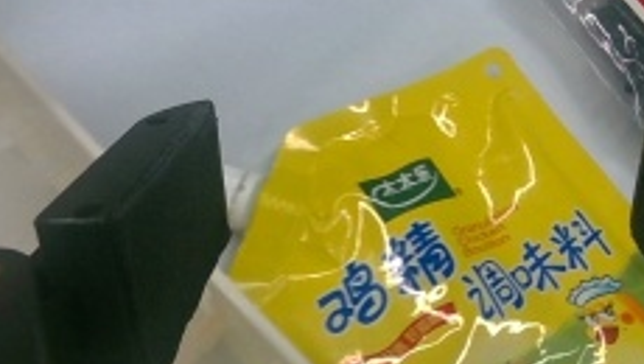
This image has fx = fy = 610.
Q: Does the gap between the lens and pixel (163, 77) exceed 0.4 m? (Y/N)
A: N
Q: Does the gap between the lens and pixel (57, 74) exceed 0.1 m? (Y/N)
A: Y
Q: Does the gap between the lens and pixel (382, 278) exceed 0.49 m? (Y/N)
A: N
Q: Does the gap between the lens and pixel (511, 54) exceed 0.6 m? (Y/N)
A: N
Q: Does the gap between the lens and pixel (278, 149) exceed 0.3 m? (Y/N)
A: N
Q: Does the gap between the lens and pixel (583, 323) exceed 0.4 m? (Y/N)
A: N
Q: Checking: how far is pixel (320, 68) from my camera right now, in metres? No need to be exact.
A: 0.27
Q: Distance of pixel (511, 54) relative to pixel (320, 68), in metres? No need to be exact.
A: 0.08
